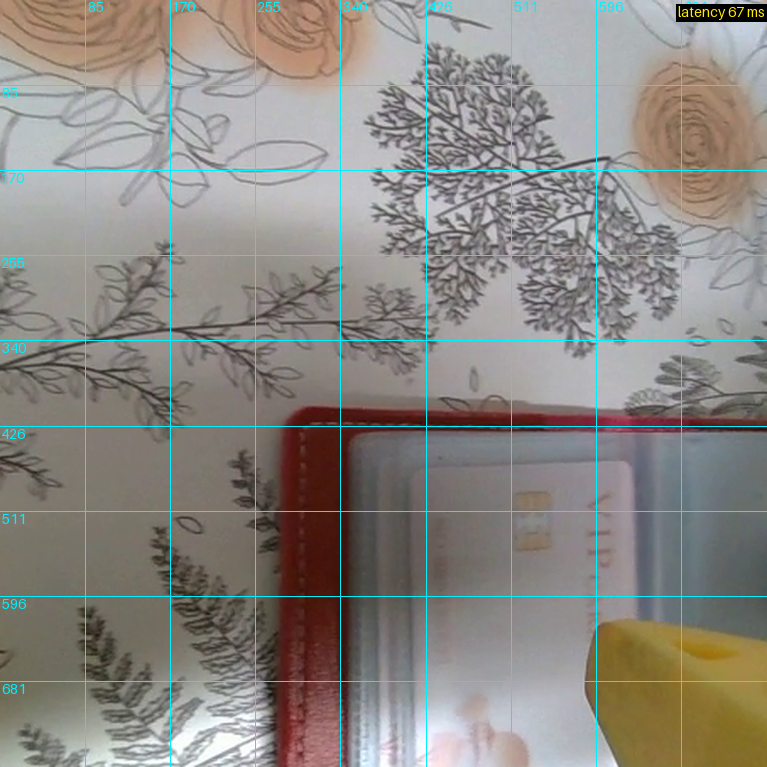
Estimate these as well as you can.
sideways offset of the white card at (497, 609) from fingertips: Right: 1.5 inches
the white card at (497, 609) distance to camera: 5.1 inches
